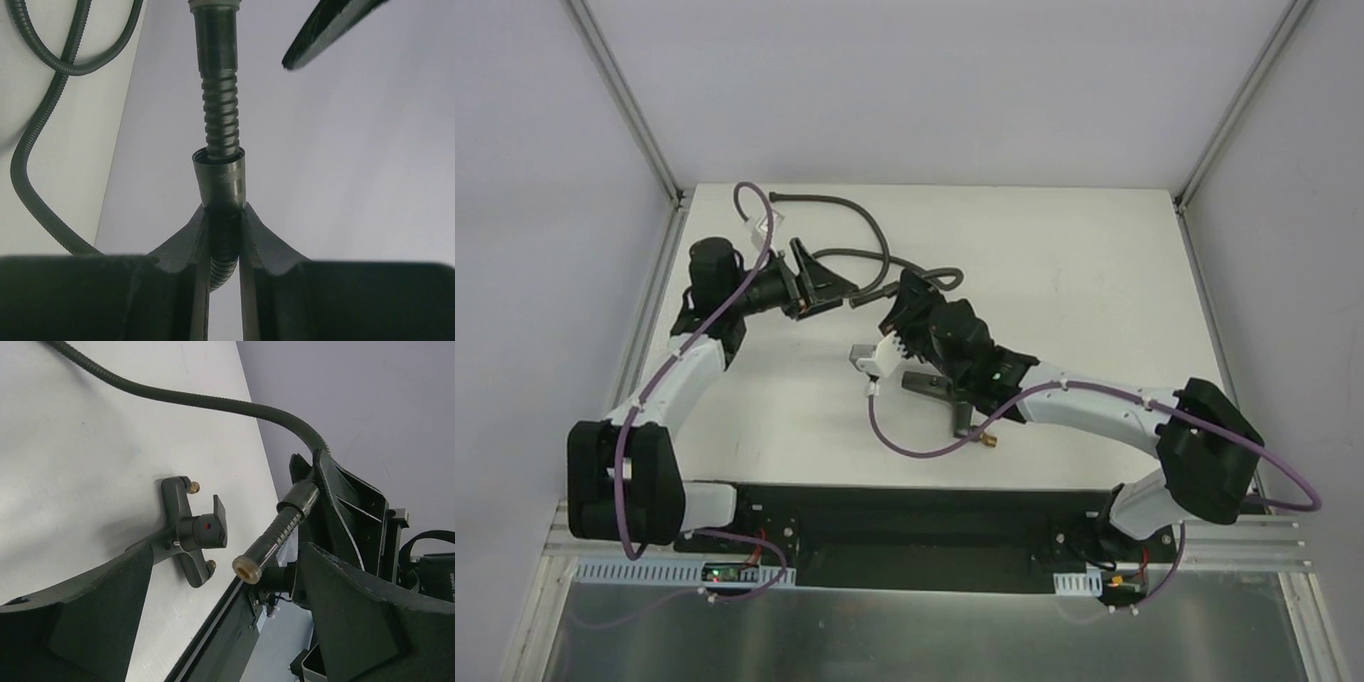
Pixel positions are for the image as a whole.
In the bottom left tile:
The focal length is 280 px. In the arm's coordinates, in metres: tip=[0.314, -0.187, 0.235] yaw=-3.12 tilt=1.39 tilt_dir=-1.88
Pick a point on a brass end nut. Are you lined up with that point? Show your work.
Brass end nut: pixel (246, 568)
Going straight down, the gripper lands at: (17, 570)
Error right in the image ≈ 0.011 m
Error up in the image ≈ -0.010 m
Image right, in the arm's axes = (cos(yaw), sin(yaw)) = (cos(-3.12), sin(-3.12)) = (-1.000, -0.022)
Image up, in the arm's axes = (-sin(yaw), cos(yaw)) = (0.022, -1.000)
Move = error right × image right + error up × image up = 0.011 × (-1.000, -0.022) + (-0.010) × (0.022, -1.000) = (-0.011, 0.010) m
Goal = tip + move = (0.314, -0.187) + (-0.011, 0.010) = (0.303, -0.177) m
Length of the move = √((-0.011)² + 0.010²) = 0.015 m
Lined up (within 0.02 m)? 0.015 < 0.02, so yes
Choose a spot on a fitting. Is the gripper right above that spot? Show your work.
Fitting: pixel (192, 529)
Going straight down, the gripper lands at: (17, 570)
Error right in the image ≈ 0.173 m
Error up in the image ≈ 0.071 m
Image right, in the arm's axes = (cos(yaw), sin(yaw)) = (cos(-3.12), sin(-3.12)) = (-1.000, -0.022)
Image up, in the arm's axes = (-sin(yaw), cos(yaw)) = (0.022, -1.000)
Move = error right × image right + error up × image up = 0.173 × (-1.000, -0.022) + 0.071 × (0.022, -1.000) = (-0.171, -0.075) m
Goal = tip + move = (0.314, -0.187) + (-0.171, -0.075) = (0.143, -0.262) m
Length of the move = √((-0.171)² + (-0.075)²) = 0.187 m
Lined up (within 0.02 m)? 0.187 ≥ 0.02, so no
